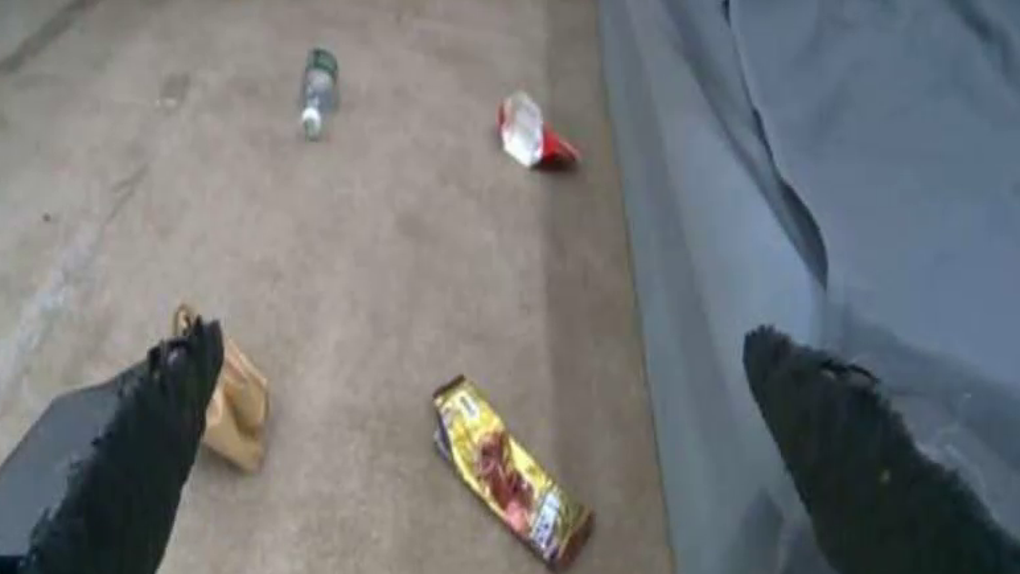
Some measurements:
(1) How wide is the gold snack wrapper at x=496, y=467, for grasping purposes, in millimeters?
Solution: 71mm
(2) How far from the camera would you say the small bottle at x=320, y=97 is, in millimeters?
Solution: 1129mm
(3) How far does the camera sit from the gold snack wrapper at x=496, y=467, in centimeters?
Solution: 70.6cm
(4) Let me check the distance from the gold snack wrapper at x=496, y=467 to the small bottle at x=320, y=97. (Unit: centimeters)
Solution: 66.1cm
